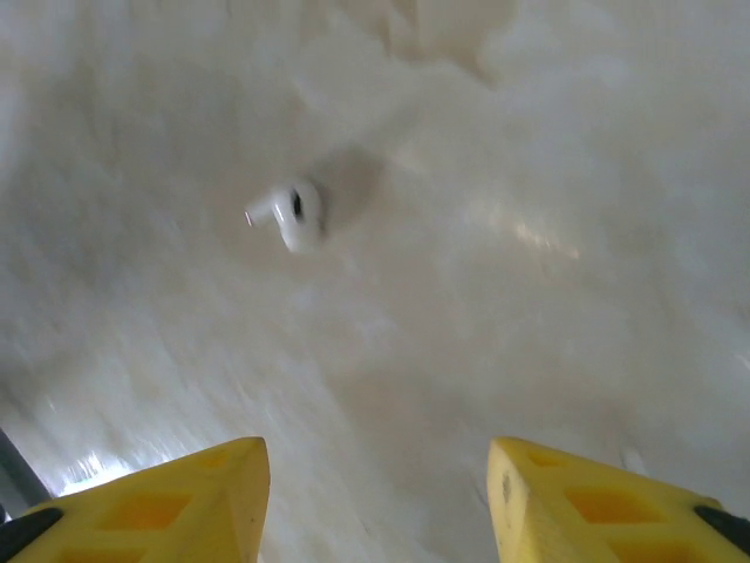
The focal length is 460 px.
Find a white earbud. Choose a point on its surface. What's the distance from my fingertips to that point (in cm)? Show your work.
Where the fingertips would meet: at (378, 460), depth ≈ 9.3 cm
White earbud: at (295, 204), depth ≈ 15.9 cm
Forward = object depth − fingertip depth = 15.9 − 9.3 = 6.6 cm
Right of the fingertips ≈ -2.8 cm
Down from the fingertips ≈ -6.4 cm
Straight-line distance = √(forward² + right² + down²) = √(6.6² + (-2.8)² + (-6.4)²) = 9.6 cm
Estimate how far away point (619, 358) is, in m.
0.114
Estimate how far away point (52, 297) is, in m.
0.238
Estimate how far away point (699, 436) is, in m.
0.107
